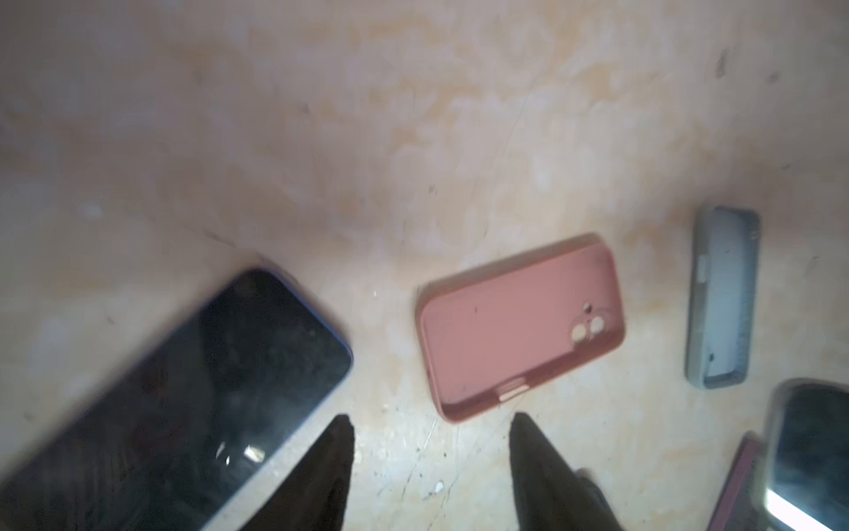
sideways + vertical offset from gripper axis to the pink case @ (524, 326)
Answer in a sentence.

Move the gripper 6.6cm to the right and 4.0cm down.

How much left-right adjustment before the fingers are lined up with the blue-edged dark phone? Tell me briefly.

11.2cm to the left, more or less.

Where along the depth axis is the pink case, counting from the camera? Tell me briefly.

About 20.3cm from the camera.

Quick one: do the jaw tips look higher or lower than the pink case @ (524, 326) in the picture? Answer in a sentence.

In the picture, the jaw tips appear lower than the pink case @ (524, 326).

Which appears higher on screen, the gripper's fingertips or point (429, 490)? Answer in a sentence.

In the photo, the gripper's fingertips appear higher than point (429, 490).

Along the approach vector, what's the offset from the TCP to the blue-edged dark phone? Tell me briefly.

Something like 3.7cm.

